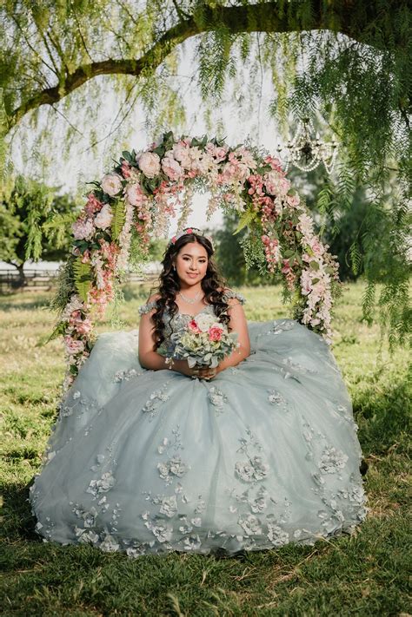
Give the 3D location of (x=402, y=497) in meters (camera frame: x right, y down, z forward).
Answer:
(1.41, 1.36, 4.95)

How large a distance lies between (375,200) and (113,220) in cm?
182

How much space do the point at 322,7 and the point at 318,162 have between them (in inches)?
50.9

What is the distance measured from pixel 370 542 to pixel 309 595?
0.72 m

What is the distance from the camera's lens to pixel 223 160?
4.98 meters

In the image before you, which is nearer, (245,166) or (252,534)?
(252,534)

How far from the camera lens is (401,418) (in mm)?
6660

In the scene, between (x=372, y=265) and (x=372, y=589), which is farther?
(x=372, y=265)

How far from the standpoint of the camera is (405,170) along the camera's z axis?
468cm

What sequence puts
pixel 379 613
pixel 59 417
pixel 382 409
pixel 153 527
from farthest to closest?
pixel 382 409 → pixel 59 417 → pixel 153 527 → pixel 379 613

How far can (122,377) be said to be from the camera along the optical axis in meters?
4.79

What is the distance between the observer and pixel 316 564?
12.5ft

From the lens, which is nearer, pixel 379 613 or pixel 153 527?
pixel 379 613

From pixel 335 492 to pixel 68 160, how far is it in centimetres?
343

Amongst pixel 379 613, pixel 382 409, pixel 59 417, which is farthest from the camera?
pixel 382 409

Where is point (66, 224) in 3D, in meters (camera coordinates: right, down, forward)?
(-1.11, -0.67, 5.47)

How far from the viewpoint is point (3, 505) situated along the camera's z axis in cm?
491

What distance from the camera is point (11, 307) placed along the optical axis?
18281 millimetres

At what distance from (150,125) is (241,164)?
2.90 feet

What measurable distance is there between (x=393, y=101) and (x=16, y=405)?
524cm

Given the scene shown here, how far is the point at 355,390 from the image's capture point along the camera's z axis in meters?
7.86

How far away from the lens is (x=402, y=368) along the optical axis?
28.3 feet

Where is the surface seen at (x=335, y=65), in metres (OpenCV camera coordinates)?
(0.88, -1.65, 4.68)
